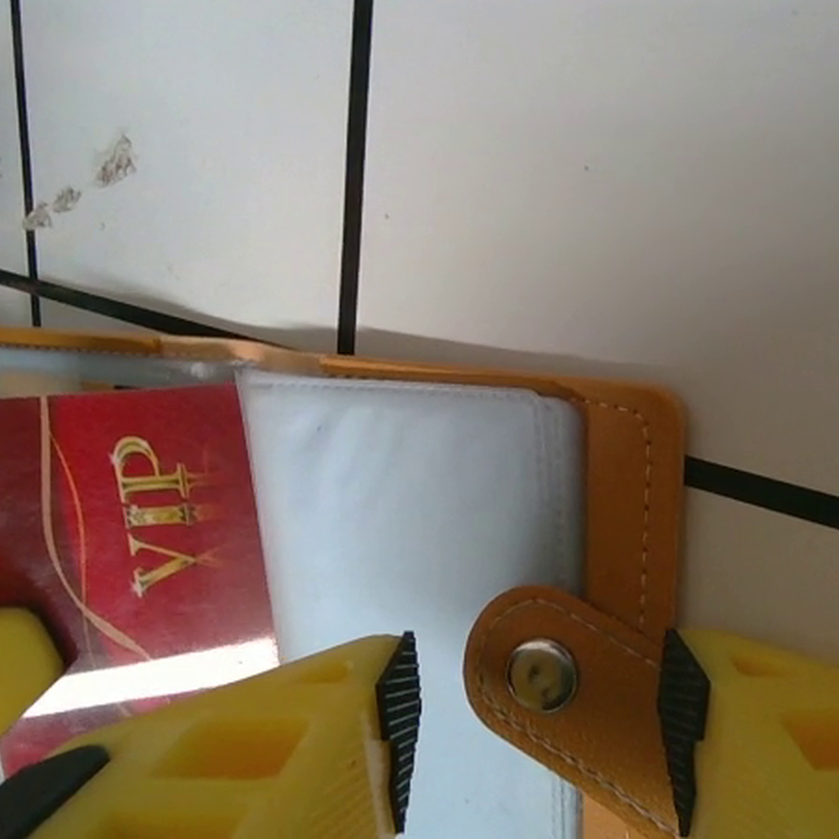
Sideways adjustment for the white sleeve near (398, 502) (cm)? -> Approximately 2.1 centimetres left.
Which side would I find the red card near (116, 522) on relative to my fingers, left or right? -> I'd say left.
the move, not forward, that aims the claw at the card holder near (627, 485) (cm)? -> 1.1 centimetres right and 2.0 centimetres up, roughly.
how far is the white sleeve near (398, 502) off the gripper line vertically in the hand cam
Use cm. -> It's 0.9 centimetres up.
